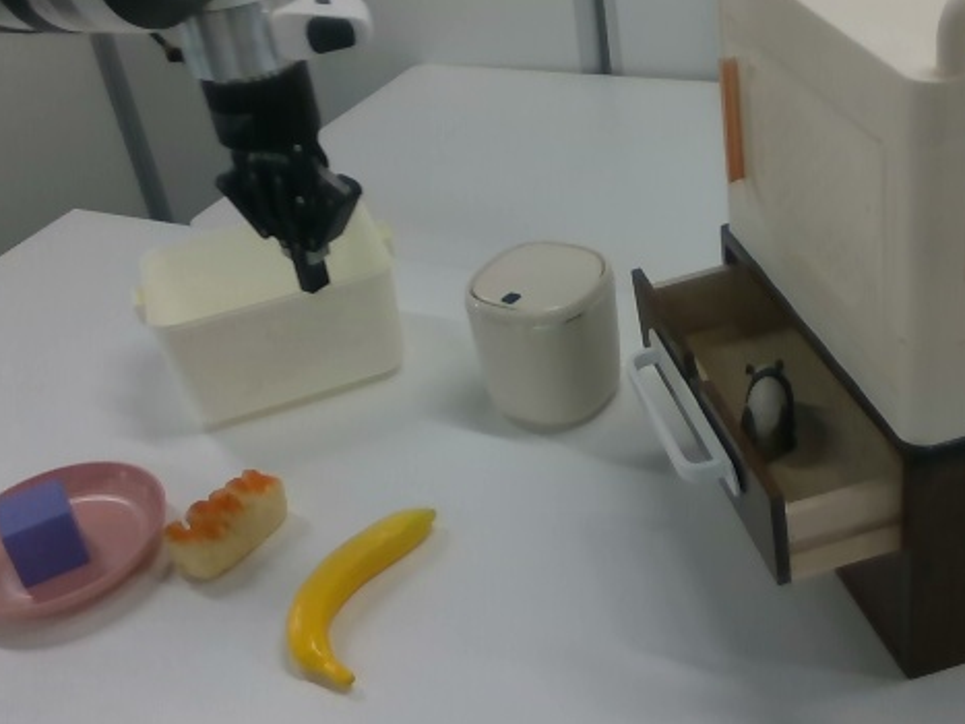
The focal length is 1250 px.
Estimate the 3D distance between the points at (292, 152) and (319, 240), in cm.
6.9
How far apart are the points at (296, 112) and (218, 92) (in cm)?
5.4
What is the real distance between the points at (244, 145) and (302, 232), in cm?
8.3
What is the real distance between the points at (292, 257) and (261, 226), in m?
0.033
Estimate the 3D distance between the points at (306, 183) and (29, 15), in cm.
21.1
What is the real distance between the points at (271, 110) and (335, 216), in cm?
8.8
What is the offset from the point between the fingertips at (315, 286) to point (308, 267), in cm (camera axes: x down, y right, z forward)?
-1.3, -0.1, -2.0
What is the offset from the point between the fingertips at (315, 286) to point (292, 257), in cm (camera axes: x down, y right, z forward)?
-2.1, -1.3, -2.1
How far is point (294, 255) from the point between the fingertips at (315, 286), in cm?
3.4
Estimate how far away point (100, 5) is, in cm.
73.2
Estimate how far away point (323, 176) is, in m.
0.895
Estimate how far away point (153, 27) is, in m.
0.758
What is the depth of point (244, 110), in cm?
86.0
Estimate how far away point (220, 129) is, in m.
0.879
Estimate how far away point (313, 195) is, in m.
0.914
